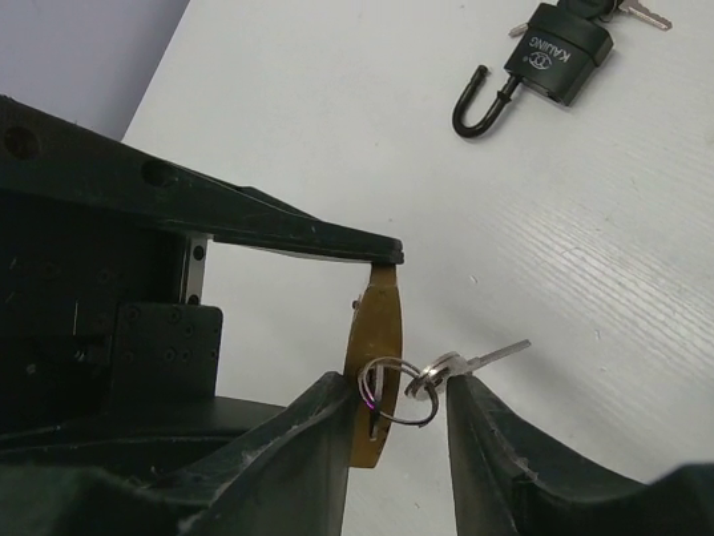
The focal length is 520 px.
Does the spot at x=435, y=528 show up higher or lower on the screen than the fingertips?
lower
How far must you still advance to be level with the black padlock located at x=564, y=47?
approximately 0.268 metres
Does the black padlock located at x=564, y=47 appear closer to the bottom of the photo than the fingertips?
no
